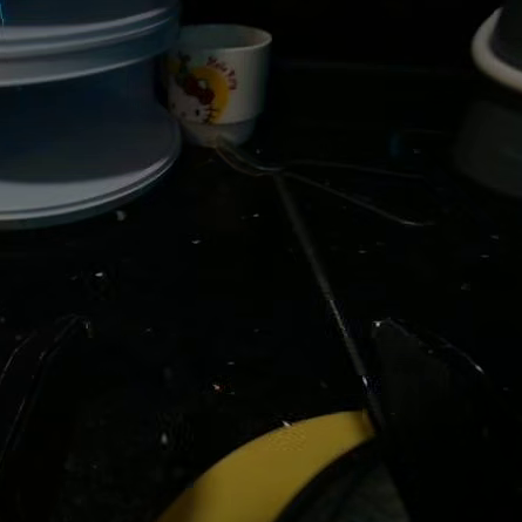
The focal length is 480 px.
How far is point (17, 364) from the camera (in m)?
0.08
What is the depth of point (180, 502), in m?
0.16
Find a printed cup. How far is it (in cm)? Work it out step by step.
Position in the image: (219, 76)
Edges: (218, 25), (218, 140)
Size in pixels = 140 - 25 = 115 px
Real size ≈ 9.4 cm
Depth = focal length · real size / size in pixels = 480 · 9.4 / 115 = 39.2 cm
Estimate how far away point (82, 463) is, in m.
0.19
